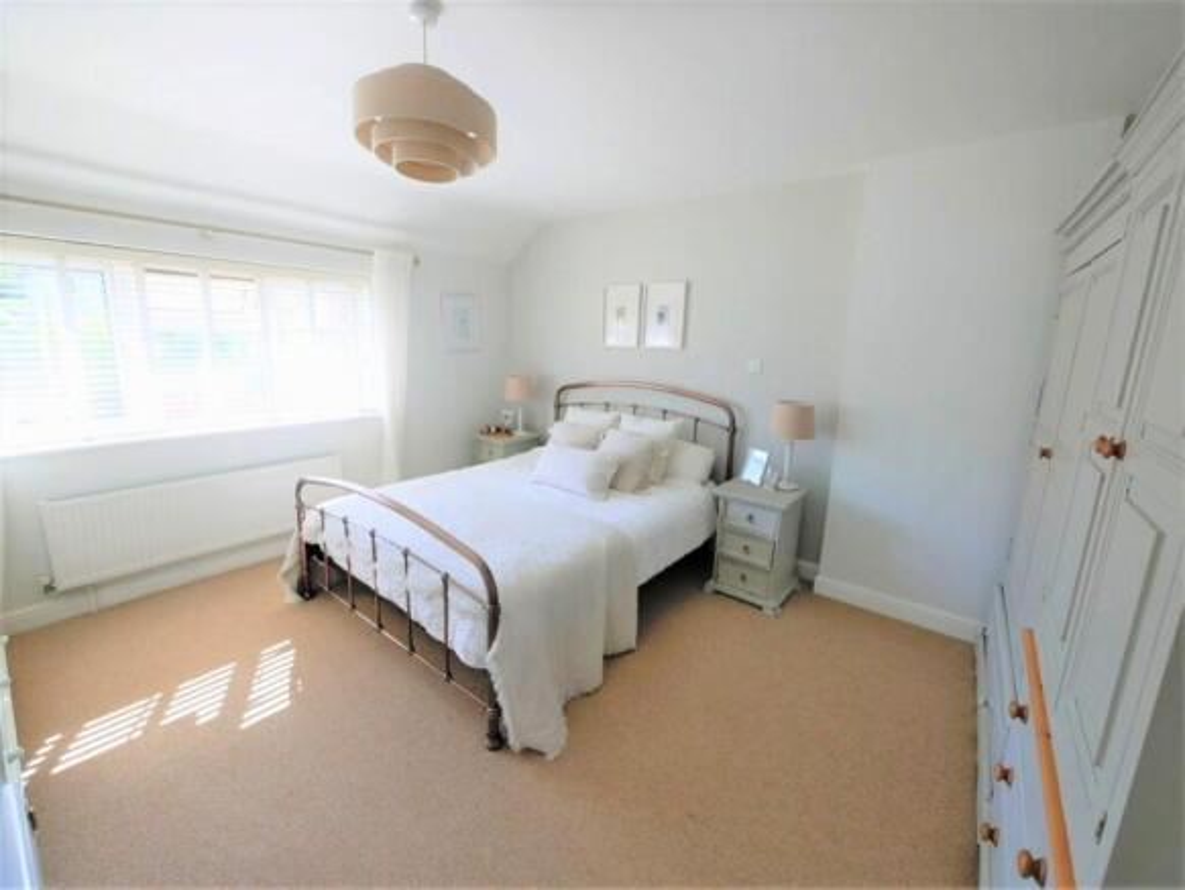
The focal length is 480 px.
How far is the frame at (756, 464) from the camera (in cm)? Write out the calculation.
Edge pixels: (762, 448), (751, 485)
Actual size ≈ 22.3 cm
Apparent size = √((762 - 751)² + (485 - 448)²) = 39 px
Depth = focal length · actual size / apparent size = 480 · 22.3 / 39 = 274.5 cm
